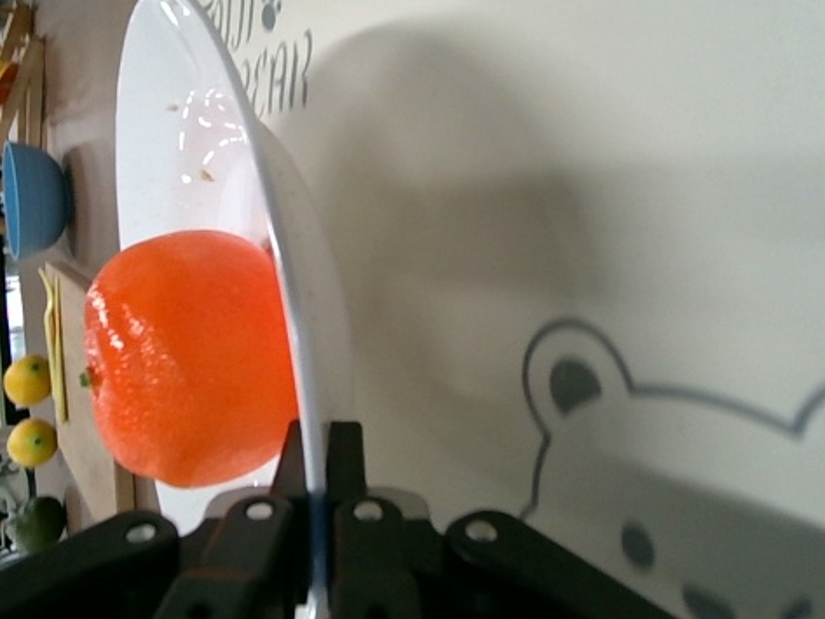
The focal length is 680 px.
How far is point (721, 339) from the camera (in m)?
0.13
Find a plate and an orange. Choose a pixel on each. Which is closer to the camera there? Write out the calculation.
Plate: at (199, 163), depth ~ 24.8 cm
Orange: at (187, 349), depth ~ 16.9 cm
Compare the depths: 16.9 < 24.8
Answer: orange
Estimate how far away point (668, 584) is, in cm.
14.6
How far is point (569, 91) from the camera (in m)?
0.16
